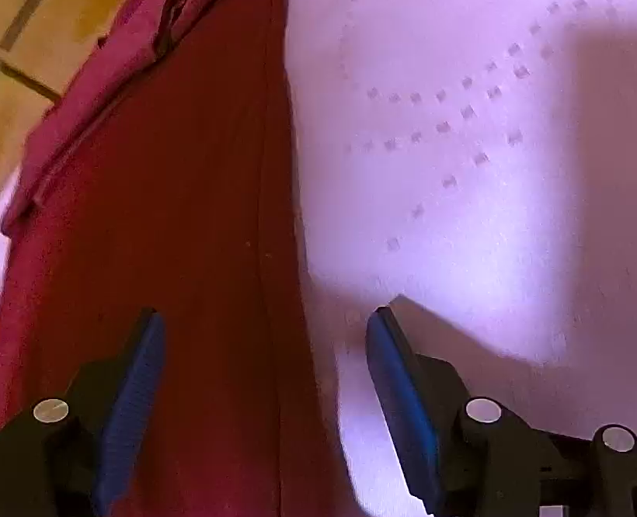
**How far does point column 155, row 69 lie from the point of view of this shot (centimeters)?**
Depth: 30.6 cm.

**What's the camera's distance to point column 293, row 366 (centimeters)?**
I'd say 13.3 cm.

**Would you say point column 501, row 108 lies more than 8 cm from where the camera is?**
Yes.

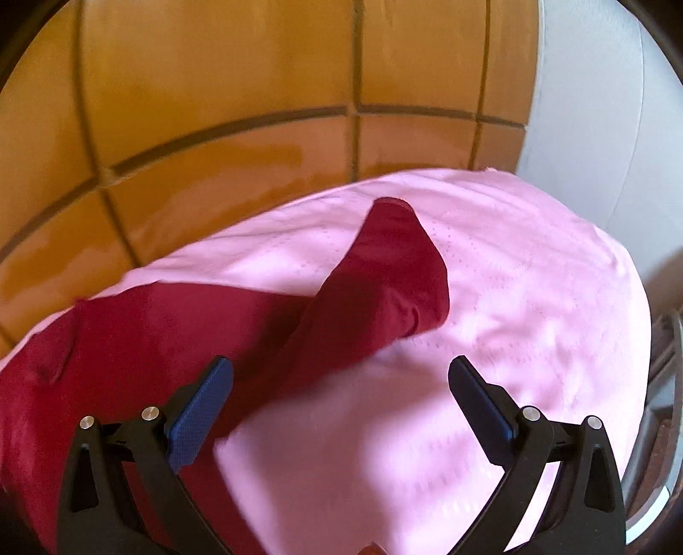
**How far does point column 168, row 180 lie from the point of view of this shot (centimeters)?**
Depth: 29.5 cm.

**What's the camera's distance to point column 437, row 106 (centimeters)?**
I'd say 45.8 cm.

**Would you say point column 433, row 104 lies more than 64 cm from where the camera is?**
No.

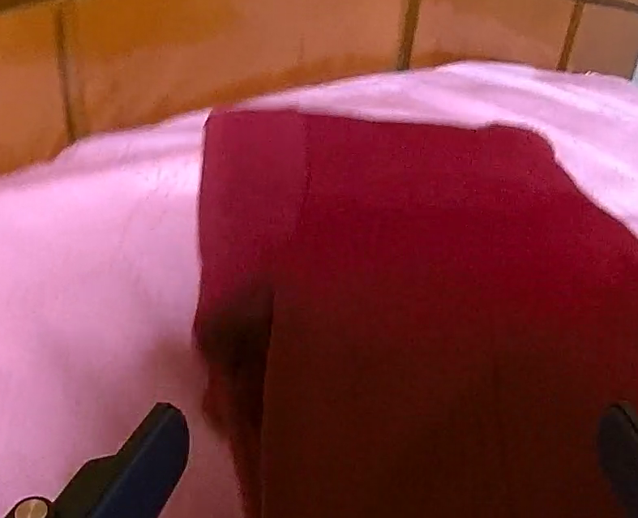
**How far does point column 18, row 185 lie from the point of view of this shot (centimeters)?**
Depth: 32.8 cm.

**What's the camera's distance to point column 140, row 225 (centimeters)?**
I'd say 29.9 cm.

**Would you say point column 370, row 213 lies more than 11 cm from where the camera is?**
Yes.

